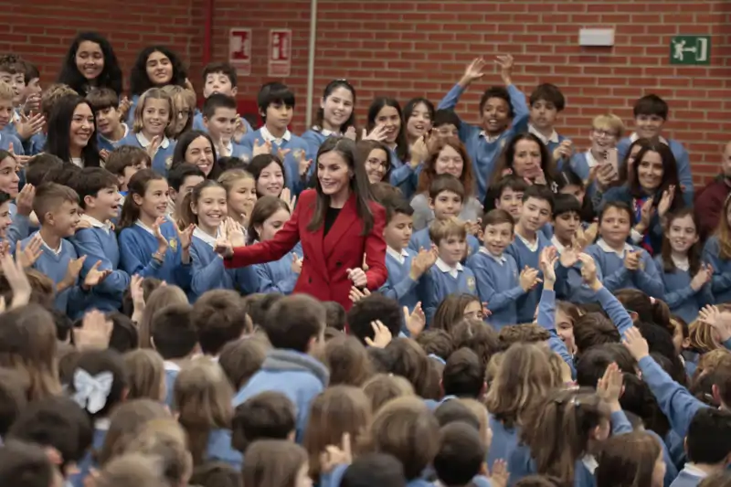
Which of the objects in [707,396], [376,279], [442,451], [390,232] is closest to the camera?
[442,451]

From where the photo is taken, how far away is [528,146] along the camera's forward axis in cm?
1523

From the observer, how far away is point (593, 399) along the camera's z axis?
7405 millimetres

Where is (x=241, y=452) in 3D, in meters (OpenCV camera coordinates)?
(-0.36, 0.61, 6.49)

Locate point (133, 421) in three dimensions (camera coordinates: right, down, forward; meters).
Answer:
(-0.62, 0.48, 5.99)

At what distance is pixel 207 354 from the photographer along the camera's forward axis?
8.18 m

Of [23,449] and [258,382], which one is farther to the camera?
[258,382]

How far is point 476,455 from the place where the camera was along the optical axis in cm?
621

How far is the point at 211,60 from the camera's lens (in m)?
19.7

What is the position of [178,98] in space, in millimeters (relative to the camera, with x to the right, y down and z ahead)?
(-1197, -931, 14255)

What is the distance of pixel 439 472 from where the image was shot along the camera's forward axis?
6248 mm

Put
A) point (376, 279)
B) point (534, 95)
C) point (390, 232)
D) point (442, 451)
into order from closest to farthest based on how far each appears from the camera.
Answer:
1. point (442, 451)
2. point (376, 279)
3. point (390, 232)
4. point (534, 95)

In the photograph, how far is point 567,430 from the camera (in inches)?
291

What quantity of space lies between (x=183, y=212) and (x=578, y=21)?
22.0 feet

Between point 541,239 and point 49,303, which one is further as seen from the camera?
point 541,239

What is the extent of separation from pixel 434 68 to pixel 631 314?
7351mm

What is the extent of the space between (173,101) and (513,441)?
6.77m

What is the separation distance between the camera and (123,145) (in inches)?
507

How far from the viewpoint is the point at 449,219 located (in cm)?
1300

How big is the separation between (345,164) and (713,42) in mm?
7378

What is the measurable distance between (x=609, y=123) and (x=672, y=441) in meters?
8.30

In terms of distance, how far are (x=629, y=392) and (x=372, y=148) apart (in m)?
6.13

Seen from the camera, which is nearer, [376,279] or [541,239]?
[376,279]
